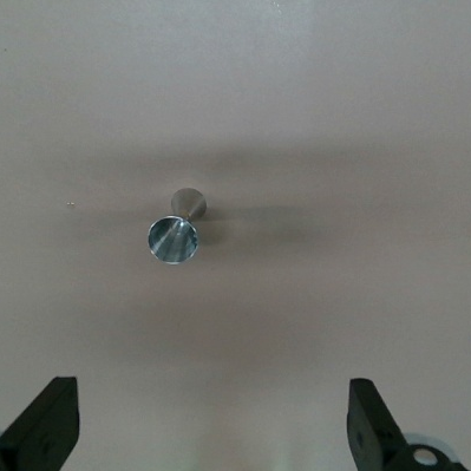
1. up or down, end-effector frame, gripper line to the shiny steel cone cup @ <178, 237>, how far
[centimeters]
1.5 cm up
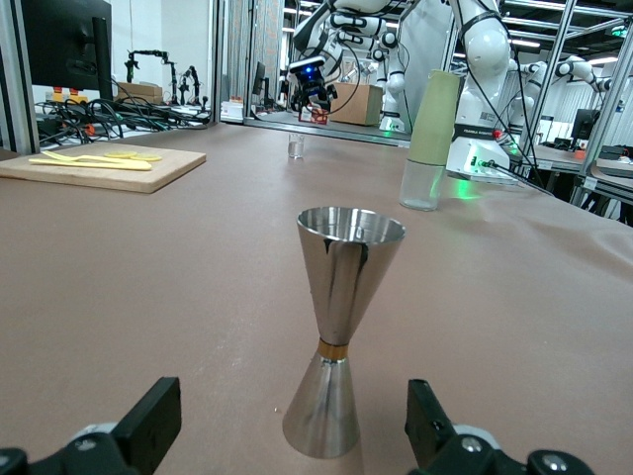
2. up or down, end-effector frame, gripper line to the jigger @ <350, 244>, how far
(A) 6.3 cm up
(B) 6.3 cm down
A
